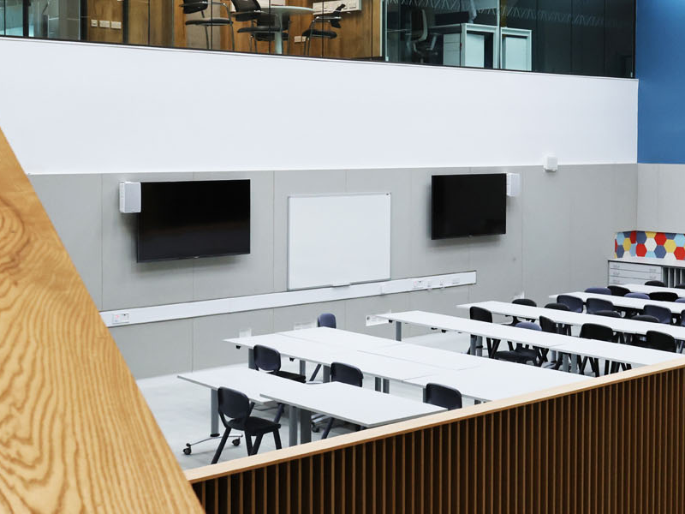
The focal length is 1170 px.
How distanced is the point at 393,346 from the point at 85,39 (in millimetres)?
4103

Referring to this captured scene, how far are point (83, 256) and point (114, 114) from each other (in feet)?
4.56

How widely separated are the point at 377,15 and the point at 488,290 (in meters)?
3.68

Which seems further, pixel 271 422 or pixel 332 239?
pixel 332 239

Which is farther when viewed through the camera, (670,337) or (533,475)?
(670,337)

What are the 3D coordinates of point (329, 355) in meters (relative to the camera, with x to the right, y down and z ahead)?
(-0.10, 0.77, 9.08)

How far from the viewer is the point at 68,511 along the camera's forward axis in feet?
3.16

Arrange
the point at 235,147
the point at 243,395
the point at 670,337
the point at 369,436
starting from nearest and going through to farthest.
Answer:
1. the point at 369,436
2. the point at 243,395
3. the point at 670,337
4. the point at 235,147

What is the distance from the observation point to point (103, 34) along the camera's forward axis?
1096cm

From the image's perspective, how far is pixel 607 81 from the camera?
1580 cm

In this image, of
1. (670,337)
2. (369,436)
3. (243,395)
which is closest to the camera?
(369,436)

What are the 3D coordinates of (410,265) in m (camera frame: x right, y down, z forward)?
(0.79, 0.09, 13.44)

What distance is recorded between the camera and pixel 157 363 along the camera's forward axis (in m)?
11.3

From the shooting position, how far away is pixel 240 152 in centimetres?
1201

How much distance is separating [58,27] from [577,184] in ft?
24.6

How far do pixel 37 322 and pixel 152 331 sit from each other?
33.7 feet

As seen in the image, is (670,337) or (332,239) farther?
(332,239)

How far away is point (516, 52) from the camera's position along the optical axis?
47.9 feet

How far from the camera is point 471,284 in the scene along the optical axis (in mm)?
14131

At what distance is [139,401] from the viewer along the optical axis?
111 cm

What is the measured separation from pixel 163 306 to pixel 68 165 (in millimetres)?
1626

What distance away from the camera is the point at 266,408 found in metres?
9.80

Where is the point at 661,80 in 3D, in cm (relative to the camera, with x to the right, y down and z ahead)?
(440, -242, 1594)
